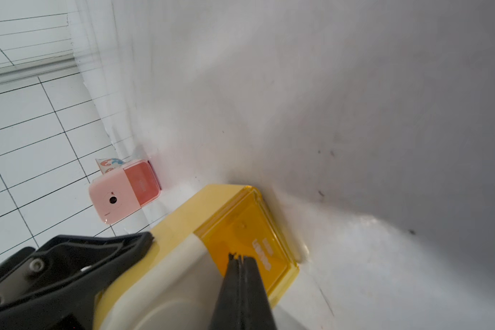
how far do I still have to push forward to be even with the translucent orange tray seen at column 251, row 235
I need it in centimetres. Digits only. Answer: 1.8
